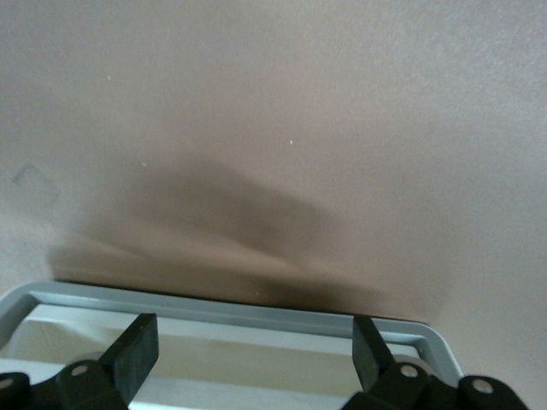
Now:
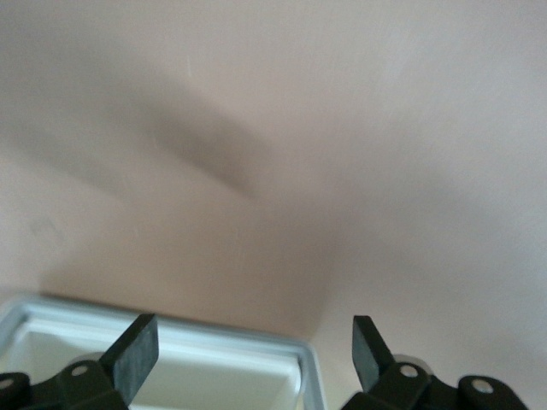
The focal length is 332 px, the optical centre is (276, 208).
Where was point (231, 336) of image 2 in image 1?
[308, 323]
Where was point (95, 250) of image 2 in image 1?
[100, 206]
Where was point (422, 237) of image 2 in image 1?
out of view
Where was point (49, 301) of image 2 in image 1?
[62, 288]
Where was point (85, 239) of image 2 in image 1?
[83, 190]
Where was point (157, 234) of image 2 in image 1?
[174, 166]
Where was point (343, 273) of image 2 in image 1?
[482, 196]
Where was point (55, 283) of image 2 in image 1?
[66, 262]
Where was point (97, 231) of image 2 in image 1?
[94, 175]
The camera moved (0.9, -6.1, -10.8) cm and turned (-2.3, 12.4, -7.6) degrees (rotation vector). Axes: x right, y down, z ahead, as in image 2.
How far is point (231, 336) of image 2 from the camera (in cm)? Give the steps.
In image 1: (308, 323)
Lens distortion: small
Without the rotation = (308, 323) rotated by (2.3, -12.4, 7.6) degrees = (222, 307)
Shift in y = 307 - 336 = -29 px
Pixels from centre = 307 - 208 = 99 px
Depth = (focal length · move down - pixels from centre · move ahead) / shift = (332 · (-6.1) - 99 · (-10.8)) / (-29) = (-2025.2 - (-1069.2)) / (-29) = -956 / (-29) = 33.0 cm
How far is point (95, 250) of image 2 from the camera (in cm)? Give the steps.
In image 1: (100, 206)
Lens distortion: small
Without the rotation = (100, 206) rotated by (2.3, -12.4, 7.6) degrees = (-3, 159)
Shift in x = -3 - 95 = -98 px
Pixels from centre = -3 - 276 = -279 px
Depth = (focal length · move right - pixels from centre · move ahead) / shift = (332 · 0.9 - (-279) · (-10.8)) / (-98) = (298.8 - 3013.2) / (-98) = -2714.4 / (-98) = 27.7 cm
